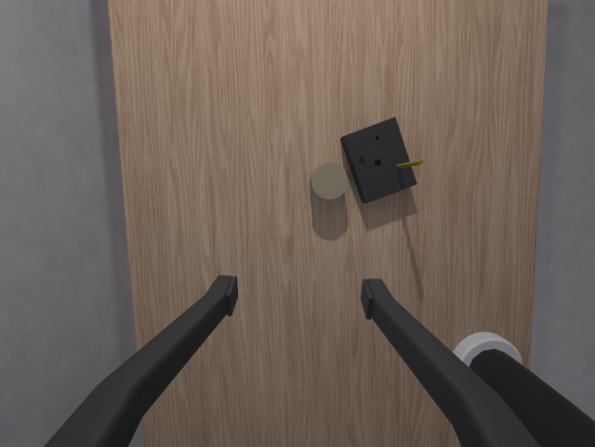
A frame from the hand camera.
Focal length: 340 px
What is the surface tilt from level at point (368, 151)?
Around 0°
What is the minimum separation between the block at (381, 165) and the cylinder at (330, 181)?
Around 13 mm
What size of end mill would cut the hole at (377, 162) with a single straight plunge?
Around 8 mm
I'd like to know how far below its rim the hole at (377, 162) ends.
Around 11 mm
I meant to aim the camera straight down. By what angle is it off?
Around 7°
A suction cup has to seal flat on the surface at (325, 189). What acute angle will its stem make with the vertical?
Around 0°
